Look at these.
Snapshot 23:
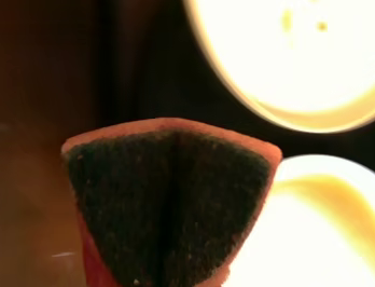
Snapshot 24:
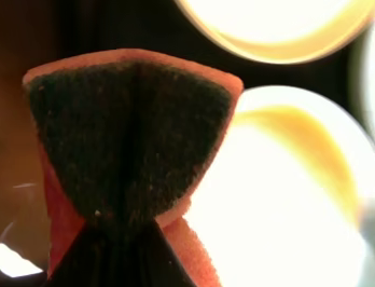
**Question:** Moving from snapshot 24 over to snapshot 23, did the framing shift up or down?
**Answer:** Up

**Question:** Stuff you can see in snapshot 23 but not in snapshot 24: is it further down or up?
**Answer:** Up

